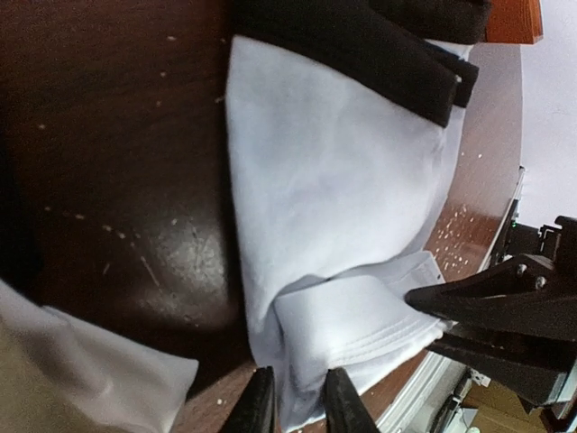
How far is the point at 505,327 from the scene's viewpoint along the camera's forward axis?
0.098 meters

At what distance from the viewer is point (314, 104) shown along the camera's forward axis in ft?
0.272

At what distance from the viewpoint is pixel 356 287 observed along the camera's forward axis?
105 mm

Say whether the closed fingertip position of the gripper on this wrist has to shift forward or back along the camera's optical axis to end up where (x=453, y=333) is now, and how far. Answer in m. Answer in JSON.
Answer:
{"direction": "forward", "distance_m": 0.026}

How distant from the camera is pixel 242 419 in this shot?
2.50 inches

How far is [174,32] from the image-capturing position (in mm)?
59

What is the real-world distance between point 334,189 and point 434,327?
73mm

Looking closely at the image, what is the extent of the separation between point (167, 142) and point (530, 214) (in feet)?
2.842

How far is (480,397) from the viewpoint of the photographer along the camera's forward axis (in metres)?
2.020

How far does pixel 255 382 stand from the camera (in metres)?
0.081

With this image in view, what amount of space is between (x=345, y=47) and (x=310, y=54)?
13mm

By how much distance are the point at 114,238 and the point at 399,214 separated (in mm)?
100

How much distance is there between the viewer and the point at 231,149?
0.077m

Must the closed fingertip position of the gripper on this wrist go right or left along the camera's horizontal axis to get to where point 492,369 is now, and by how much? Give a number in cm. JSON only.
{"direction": "right", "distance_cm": 8.2}

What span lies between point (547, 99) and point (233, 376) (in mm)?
731

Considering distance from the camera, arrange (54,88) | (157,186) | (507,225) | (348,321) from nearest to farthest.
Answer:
1. (54,88)
2. (157,186)
3. (348,321)
4. (507,225)

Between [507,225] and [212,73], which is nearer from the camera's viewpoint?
[212,73]

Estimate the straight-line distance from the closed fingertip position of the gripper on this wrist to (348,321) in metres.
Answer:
0.026

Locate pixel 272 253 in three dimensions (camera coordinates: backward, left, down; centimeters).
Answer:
(-8.9, 0.7, 0.8)

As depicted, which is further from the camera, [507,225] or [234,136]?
[507,225]

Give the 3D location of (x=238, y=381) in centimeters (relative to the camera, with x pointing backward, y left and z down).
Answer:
(-10.3, 2.2, 5.9)

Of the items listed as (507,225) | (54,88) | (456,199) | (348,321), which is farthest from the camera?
(507,225)

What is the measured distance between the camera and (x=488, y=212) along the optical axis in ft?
1.091

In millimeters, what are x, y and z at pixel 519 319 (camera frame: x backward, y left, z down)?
(-94, -88, 37)

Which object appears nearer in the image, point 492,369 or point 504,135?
point 492,369

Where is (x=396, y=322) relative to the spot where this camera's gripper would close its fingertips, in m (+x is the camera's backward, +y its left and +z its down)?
(-0.014, -0.037, -0.015)

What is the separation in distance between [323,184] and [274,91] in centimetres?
3.2
